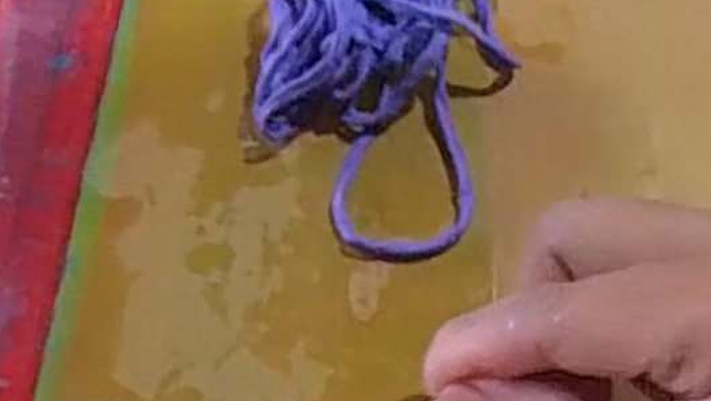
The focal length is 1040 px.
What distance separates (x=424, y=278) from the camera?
0.252 m

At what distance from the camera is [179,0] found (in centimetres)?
30.0

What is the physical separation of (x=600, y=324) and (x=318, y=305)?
0.081m

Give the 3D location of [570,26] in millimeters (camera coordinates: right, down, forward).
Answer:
(60, -49, 291)

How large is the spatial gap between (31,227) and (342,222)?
7.9cm

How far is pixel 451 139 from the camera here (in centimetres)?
26.7

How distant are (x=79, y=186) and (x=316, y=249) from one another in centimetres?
6.5

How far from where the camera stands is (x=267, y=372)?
0.244 meters

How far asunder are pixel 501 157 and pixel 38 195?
12.0 centimetres

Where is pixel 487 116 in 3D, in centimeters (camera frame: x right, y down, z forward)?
(3.5, -2.2, 27.8)

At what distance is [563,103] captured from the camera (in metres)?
0.279

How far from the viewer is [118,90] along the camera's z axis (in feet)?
0.941

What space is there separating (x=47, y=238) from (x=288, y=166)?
2.46 inches

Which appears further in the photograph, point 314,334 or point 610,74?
point 610,74

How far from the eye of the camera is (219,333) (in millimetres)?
249

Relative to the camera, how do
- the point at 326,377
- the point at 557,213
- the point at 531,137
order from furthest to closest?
the point at 531,137
the point at 326,377
the point at 557,213

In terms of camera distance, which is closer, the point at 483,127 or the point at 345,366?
the point at 345,366

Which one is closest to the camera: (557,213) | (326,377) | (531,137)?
(557,213)

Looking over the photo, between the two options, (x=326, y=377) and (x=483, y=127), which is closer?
(x=326, y=377)

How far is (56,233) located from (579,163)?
134 millimetres

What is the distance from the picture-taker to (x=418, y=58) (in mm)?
269

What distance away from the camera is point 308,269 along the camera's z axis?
0.842 feet

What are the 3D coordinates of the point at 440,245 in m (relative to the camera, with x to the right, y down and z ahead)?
(0.021, 0.011, 0.256)
